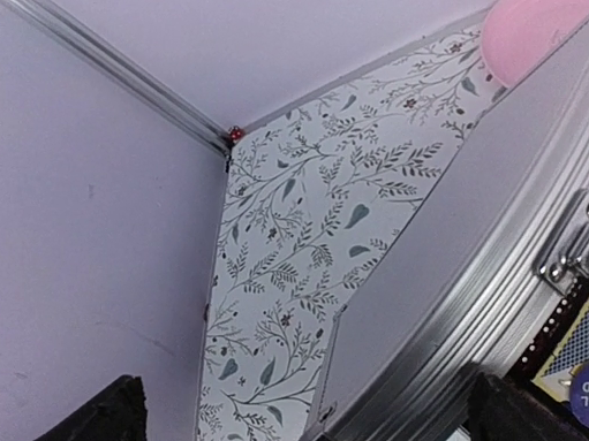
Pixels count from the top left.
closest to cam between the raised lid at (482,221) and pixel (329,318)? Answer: The raised lid at (482,221) is nearer the lens.
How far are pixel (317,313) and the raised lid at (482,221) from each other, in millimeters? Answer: It's about 296 millimeters.
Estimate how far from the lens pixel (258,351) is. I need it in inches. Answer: Its depth is about 16.1 inches.
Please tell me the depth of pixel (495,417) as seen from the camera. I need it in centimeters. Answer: It's 7.8 centimeters away.
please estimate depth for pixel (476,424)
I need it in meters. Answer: It's about 0.088 meters away.
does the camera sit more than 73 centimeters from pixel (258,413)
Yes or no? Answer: No.
